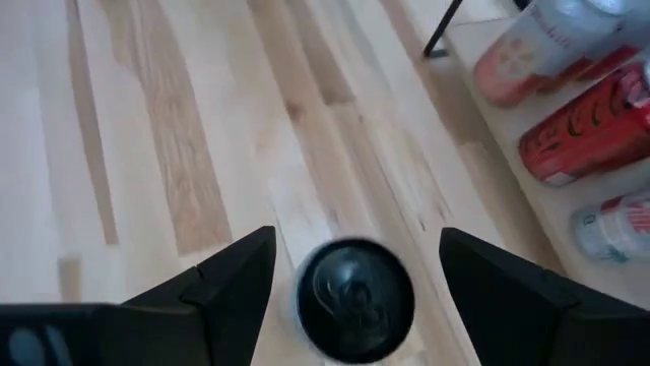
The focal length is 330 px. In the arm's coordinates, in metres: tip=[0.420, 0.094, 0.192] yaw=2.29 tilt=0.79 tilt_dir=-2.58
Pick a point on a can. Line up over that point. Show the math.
Can: pixel (354, 299)
Going straight down, the gripper lands at: (336, 266)
Error right in the picture: about 0.009 m
Error up in the picture: about -0.014 m
Picture right, in the arm's axes = (cos(yaw), sin(yaw)) = (cos(2.29), sin(2.29)) = (-0.659, 0.752)
Picture up, in the arm's axes = (-sin(yaw), cos(yaw)) = (-0.752, -0.659)
Move = error right * picture right + error up * picture up = 0.009 * (-0.659, 0.752) + (-0.014) * (-0.752, -0.659) = (0.005, 0.016) m
Target = tip + move = (0.420, 0.094) + (0.005, 0.016) = (0.425, 0.110) m
Distance to move = sqrt(0.005^2 + 0.016^2) = 0.017 m
Lined up before moving (within 0.02 m)? 0.017 < 0.02, so yes
